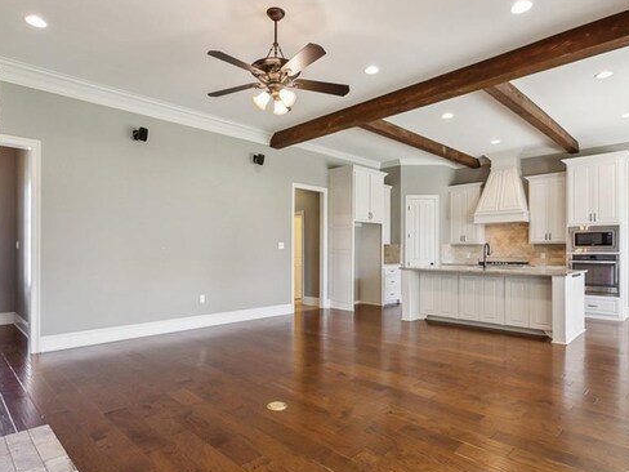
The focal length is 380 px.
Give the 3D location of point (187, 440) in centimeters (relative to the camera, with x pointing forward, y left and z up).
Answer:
(237, 80, -130)

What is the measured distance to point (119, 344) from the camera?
466 cm

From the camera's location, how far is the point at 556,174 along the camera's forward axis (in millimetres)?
6944

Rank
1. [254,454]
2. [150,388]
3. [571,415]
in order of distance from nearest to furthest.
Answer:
1. [254,454]
2. [571,415]
3. [150,388]

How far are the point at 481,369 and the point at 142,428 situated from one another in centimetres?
307

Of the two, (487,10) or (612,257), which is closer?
(487,10)

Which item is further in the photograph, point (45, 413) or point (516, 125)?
point (516, 125)

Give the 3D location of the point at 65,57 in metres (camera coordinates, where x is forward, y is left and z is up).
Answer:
(3.96, 2.54, 1.82)

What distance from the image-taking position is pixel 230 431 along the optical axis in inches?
97.6

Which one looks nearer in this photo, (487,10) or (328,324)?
(487,10)

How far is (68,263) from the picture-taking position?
4.53 metres

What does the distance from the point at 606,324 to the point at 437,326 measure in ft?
8.97

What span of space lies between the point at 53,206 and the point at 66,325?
140 centimetres

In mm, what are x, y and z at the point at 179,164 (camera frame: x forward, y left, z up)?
(5472, 1924, 1020)

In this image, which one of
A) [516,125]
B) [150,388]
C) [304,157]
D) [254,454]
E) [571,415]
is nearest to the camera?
[254,454]

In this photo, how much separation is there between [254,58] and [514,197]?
573 cm

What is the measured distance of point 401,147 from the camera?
7311 millimetres

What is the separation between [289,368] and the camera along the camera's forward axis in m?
3.76

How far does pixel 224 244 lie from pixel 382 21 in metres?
3.91

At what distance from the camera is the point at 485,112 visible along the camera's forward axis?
5394mm

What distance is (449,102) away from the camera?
508 cm

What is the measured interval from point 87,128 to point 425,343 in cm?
496

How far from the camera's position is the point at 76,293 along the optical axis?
458cm
